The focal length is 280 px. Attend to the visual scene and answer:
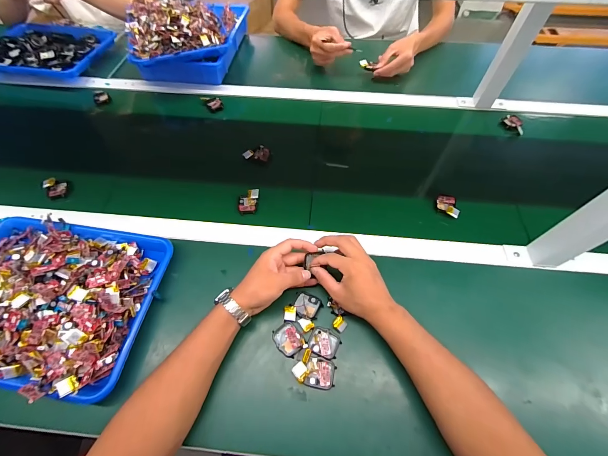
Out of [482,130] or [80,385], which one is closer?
[80,385]

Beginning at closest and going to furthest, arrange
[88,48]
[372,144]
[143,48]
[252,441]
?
[252,441] → [143,48] → [88,48] → [372,144]

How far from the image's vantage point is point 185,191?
2.295ft

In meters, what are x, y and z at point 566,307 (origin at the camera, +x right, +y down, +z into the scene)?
(0.400, 0.121, 0.431)

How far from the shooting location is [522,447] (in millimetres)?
298

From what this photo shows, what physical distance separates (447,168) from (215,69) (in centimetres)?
68.0

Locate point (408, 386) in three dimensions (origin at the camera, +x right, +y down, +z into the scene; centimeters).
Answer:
(14.4, 21.8, 38.9)

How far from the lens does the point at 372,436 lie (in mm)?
366

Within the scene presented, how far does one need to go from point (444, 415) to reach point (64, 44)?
1207 mm

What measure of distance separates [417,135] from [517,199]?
2.075 ft

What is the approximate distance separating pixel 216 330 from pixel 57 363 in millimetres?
214

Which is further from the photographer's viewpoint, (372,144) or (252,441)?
(372,144)

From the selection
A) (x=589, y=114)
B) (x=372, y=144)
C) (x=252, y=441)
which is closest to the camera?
(x=252, y=441)

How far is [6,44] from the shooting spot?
29.90 inches

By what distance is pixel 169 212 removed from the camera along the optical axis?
0.673 meters

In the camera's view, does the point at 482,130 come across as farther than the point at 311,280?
Yes

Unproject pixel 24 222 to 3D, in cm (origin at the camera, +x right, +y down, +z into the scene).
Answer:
(-50.3, -0.9, 50.9)

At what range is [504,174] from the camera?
622 mm

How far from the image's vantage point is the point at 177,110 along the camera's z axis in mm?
803

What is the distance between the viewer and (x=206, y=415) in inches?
14.54

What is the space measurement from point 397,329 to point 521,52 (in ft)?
2.076

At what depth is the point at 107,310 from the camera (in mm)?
421

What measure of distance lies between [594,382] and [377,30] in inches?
40.14
